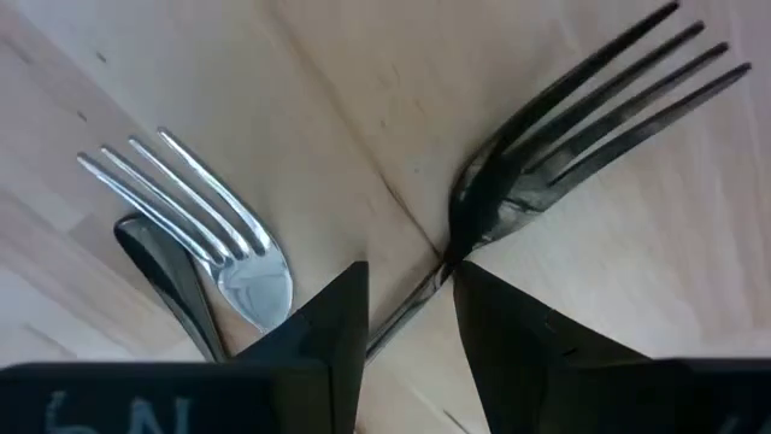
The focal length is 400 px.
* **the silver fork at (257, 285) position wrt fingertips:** 4.6 cm to the left, 0.1 cm down, 0.0 cm forward.
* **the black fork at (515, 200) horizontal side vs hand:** Right.
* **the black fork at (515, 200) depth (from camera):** 9.3 cm.
